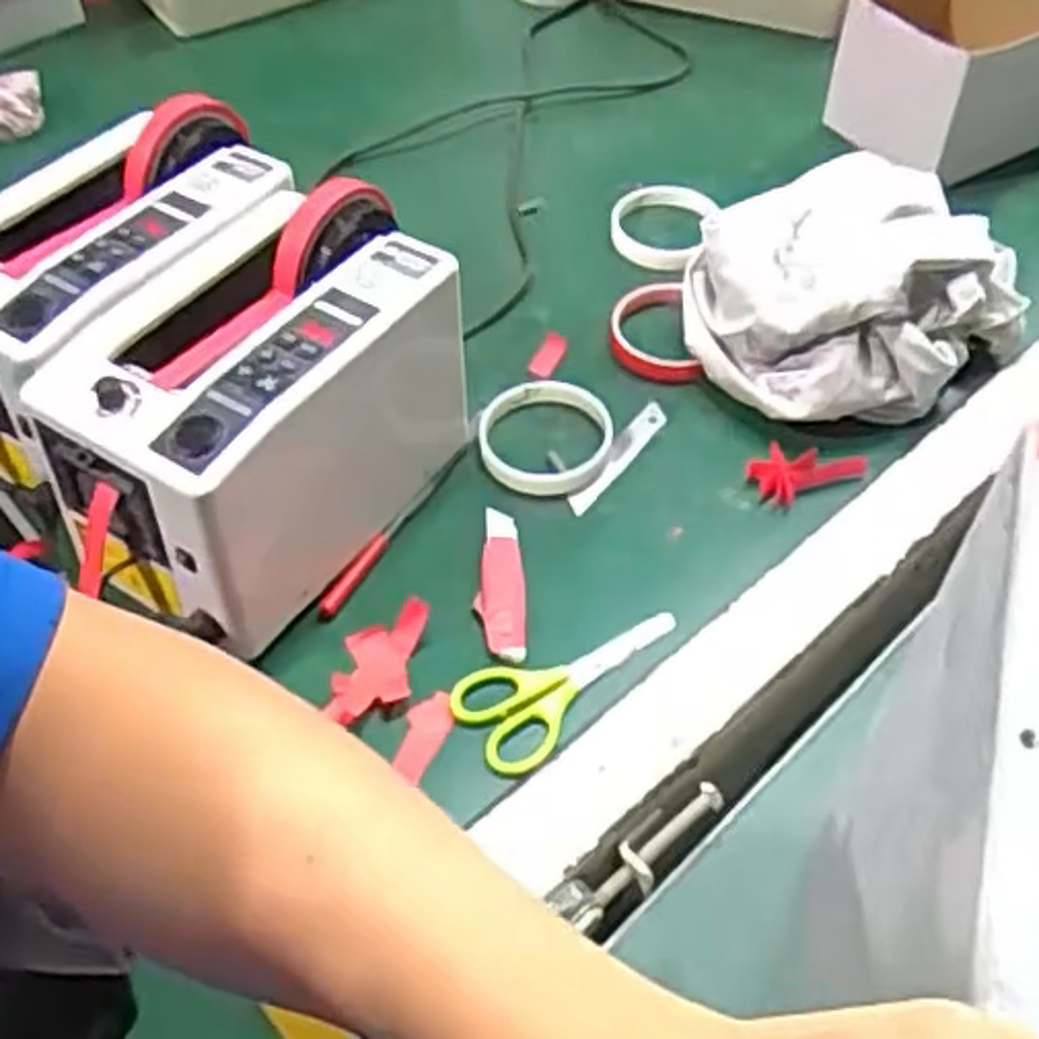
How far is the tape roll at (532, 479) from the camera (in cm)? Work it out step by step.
Edges: (475, 438), (614, 438)
True span across the line of sight ~ 8.8 cm
Apparent span = 614 - 475 = 139 px
Focal length ~ 1170 px
Depth = focal length * true span / apparent span = 1170 * 8.8 / 139 = 74.1 cm
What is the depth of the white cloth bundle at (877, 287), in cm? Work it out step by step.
Edges: (681, 300), (1028, 300)
True span across the line of sight ~ 22.5 cm
Apparent span = 1028 - 681 = 347 px
Depth = focal length * true span / apparent span = 1170 * 22.5 / 347 = 75.9 cm
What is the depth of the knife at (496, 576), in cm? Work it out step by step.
Edges: (500, 511), (499, 659)
True span across the line of sight ~ 8.5 cm
Apparent span = sqrt((500 - 499)**2 + (659 - 511)**2) = 148 px
Depth = focal length * true span / apparent span = 1170 * 8.5 / 148 = 67.2 cm
